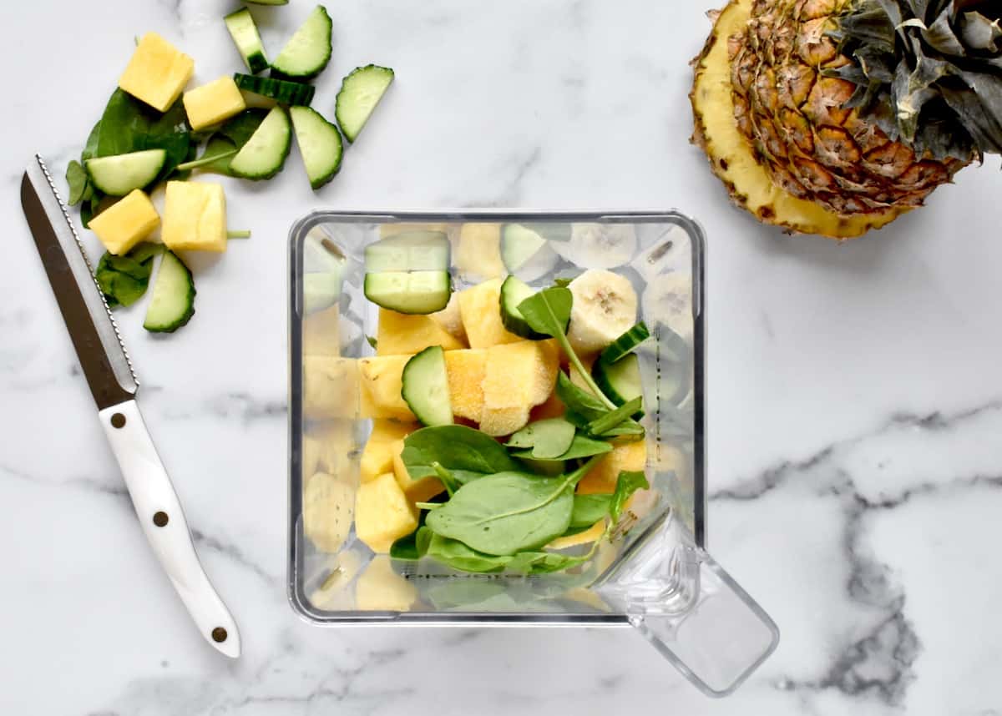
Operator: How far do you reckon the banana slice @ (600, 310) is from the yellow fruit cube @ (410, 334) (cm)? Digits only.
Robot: 8.0
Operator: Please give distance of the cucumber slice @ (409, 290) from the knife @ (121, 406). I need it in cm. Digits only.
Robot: 16.6
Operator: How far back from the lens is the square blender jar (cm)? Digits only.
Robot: 66.2
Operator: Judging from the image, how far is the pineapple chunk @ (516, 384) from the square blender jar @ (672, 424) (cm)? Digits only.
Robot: 7.4
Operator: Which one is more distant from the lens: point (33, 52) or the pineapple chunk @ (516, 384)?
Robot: point (33, 52)
